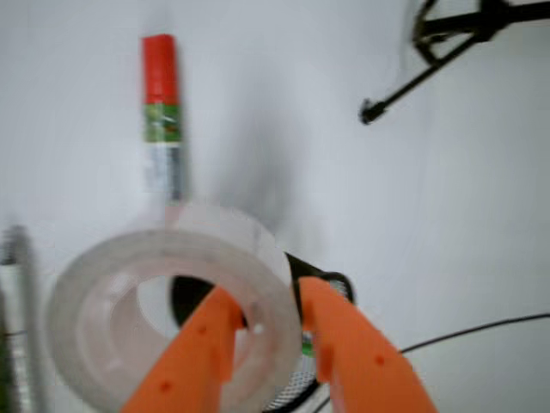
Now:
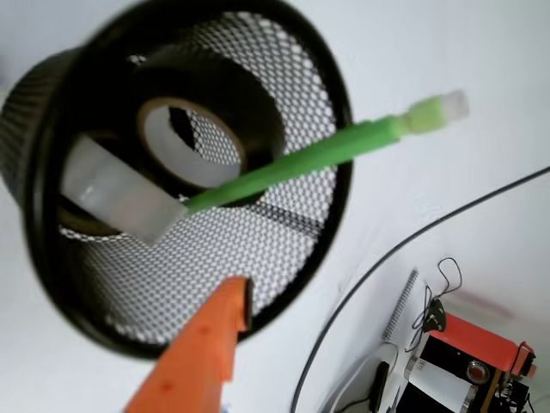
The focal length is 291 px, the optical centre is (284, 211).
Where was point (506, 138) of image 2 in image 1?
[471, 291]
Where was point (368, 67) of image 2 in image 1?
[370, 230]
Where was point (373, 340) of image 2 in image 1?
out of view
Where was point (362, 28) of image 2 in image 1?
[370, 208]
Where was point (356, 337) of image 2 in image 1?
out of view
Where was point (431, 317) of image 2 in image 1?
out of view
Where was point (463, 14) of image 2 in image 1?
[441, 198]
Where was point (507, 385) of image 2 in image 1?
out of view
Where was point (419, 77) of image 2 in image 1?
[406, 235]
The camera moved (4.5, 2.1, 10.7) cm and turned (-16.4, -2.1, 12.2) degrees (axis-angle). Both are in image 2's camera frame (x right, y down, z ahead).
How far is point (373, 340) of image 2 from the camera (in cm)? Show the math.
In image 1: out of view, so can't triangulate
Depth ≈ 53.3 cm
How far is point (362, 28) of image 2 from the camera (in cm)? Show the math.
In image 1: (370, 208)
Lens distortion: small
Corrected for the turn = (370, 208) rotated by (16.4, 2.1, -12.2) degrees = (375, 101)
Parallax in y = 101 − 28 = 73 px
Pixels from centre = 101 − 211 = -110 px
Depth = (focal length × move down − pixels from centre × move ahead) / parallax = (291 × 2.1 − (-110) × 10.7) / 73 = (611.1 − (-1177)) / 73 = 1788.1 / 73 = 24.5 cm
